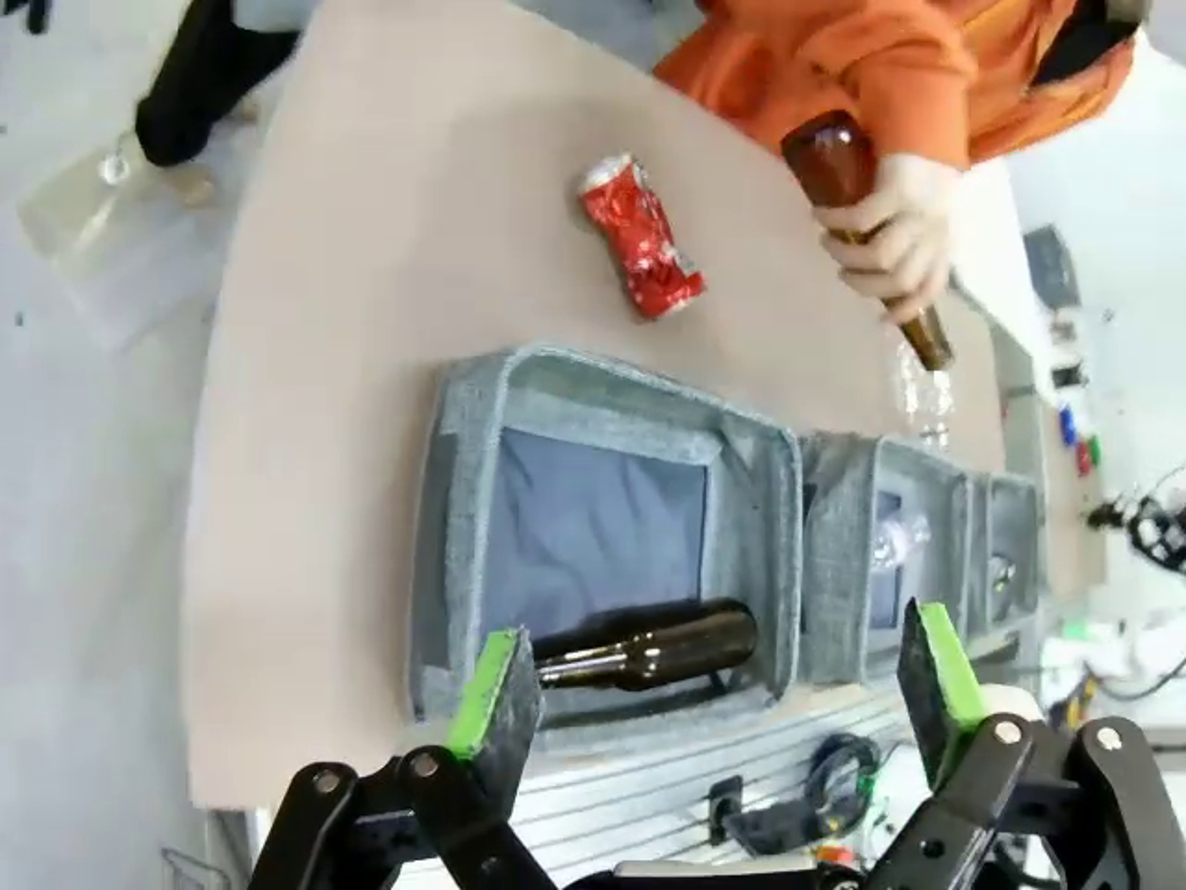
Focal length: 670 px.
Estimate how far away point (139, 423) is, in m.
0.952
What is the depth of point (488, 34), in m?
0.464
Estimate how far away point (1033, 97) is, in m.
0.559
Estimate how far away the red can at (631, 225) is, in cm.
51.0
